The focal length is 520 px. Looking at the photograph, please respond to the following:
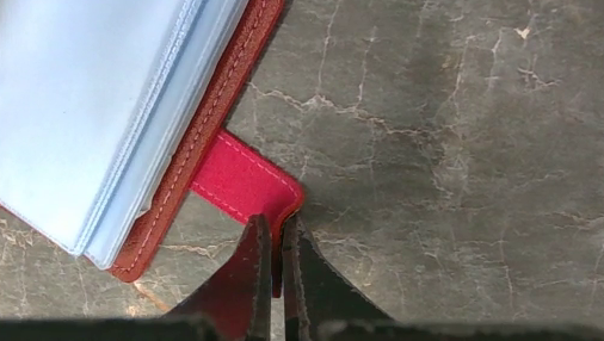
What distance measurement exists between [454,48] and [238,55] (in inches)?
2.22

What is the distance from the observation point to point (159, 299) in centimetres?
17.0

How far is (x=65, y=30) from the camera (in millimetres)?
134

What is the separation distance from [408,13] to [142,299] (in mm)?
123

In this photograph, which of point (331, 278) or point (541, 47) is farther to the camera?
point (541, 47)

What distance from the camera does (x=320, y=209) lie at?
152 millimetres

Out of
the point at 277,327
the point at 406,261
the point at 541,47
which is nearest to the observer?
the point at 277,327

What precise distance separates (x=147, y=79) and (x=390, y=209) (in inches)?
2.99

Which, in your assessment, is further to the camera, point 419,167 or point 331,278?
point 419,167

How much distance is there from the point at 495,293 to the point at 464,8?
0.270ft

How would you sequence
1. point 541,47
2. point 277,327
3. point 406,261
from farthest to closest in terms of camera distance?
1. point 406,261
2. point 541,47
3. point 277,327

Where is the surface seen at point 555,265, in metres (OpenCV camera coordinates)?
(0.072, 0.027, 0.148)

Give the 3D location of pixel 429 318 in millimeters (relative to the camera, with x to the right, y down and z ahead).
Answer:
(39, 45, 159)

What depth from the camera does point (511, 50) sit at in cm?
13.2

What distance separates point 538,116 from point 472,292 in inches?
2.16

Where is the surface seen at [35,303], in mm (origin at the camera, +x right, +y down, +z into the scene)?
(-94, 47, 178)

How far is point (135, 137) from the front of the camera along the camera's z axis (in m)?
0.14

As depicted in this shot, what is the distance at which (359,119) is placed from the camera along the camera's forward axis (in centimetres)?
14.2

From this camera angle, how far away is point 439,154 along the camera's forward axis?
0.14 m

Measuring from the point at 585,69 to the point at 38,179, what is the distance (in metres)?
0.15

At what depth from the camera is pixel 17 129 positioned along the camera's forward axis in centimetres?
14.5

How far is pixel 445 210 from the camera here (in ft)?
0.48

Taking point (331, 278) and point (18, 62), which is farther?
point (18, 62)
